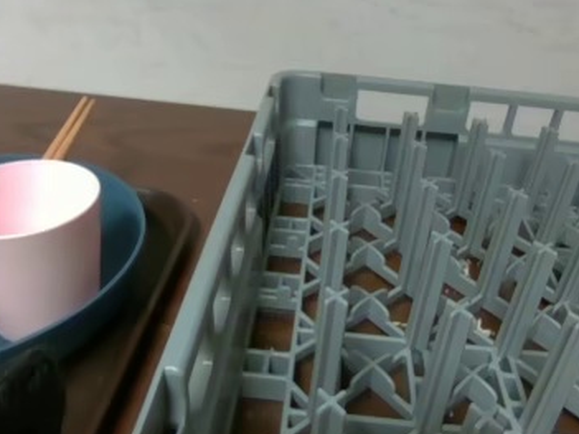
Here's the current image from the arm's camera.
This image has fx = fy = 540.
> The pink cup gets reached by a sideways scan starting at the image centre if the scan goes which way, left or right?
Left.
> If you had to point to where the pink cup isn't, would you point right or left of centre?
Right.
